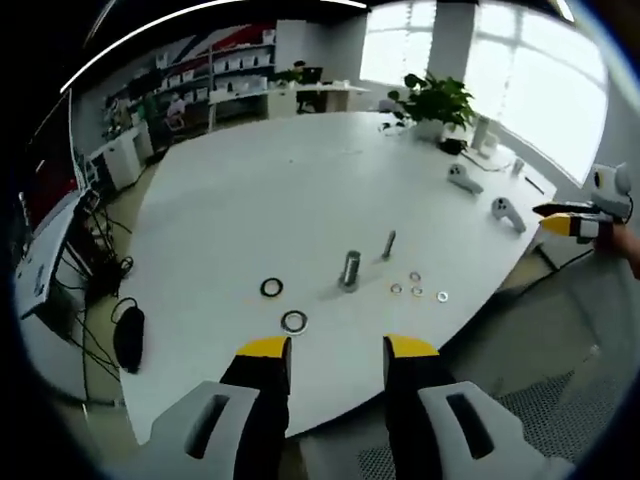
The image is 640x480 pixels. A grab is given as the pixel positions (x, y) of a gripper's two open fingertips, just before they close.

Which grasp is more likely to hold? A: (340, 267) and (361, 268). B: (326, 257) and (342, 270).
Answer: A

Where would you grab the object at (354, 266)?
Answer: [[336, 264], [366, 274]]

